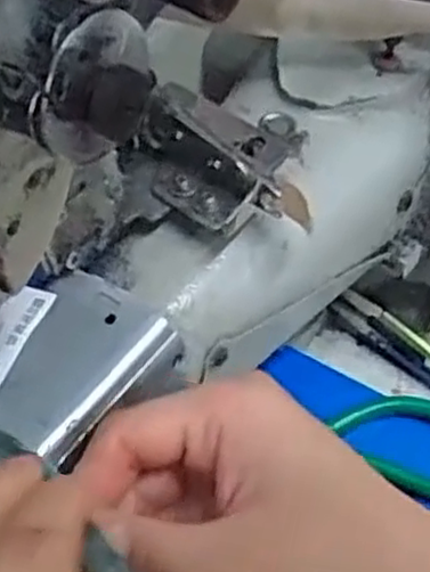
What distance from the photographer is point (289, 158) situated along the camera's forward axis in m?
0.345

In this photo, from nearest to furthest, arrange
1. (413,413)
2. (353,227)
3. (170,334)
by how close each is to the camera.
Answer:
1. (170,334)
2. (353,227)
3. (413,413)

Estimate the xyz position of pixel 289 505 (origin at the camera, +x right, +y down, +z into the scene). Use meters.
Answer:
(0.022, 0.065, 0.235)

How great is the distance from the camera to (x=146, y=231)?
0.319m

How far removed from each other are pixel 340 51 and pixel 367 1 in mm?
36

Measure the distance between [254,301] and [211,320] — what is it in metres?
0.024

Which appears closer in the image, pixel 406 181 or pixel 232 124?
pixel 232 124

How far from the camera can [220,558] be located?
0.224 meters

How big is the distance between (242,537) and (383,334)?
0.887 ft

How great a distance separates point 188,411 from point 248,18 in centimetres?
18.3

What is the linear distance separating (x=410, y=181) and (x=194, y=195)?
123mm

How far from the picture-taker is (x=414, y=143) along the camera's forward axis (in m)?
0.379

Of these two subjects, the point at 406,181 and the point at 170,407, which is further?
the point at 406,181

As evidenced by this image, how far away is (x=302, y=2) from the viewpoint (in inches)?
13.58

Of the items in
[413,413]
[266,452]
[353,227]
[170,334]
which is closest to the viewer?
[266,452]

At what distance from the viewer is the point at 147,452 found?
0.833 feet

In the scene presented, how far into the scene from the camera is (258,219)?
32.3 centimetres

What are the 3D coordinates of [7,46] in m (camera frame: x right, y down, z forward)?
(-0.034, -0.040, 0.146)

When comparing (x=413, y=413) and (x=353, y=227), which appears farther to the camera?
(x=413, y=413)

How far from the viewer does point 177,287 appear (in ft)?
1.019

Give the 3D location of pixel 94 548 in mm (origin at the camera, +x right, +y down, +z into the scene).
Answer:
(-31, 66, 202)

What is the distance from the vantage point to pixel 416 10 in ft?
1.115

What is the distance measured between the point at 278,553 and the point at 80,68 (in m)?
0.144
